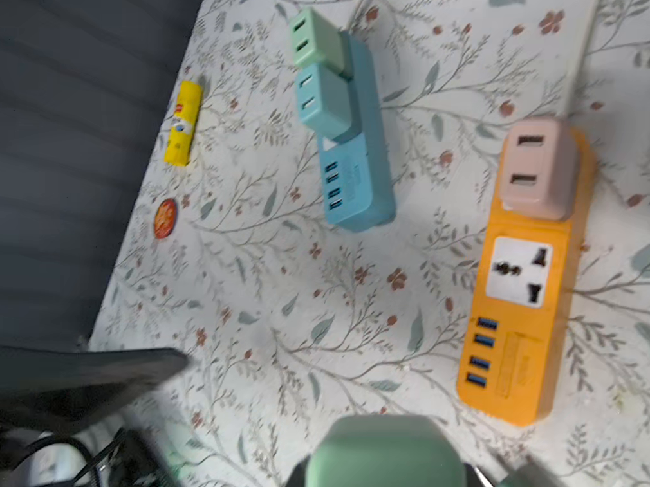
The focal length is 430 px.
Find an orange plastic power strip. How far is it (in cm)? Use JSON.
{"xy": [521, 332], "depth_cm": 24.2}
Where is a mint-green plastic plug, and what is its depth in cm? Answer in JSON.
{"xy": [385, 466], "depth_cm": 6.7}
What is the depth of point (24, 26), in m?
0.50
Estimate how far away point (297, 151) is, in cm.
42.7
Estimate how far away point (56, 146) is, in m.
0.56
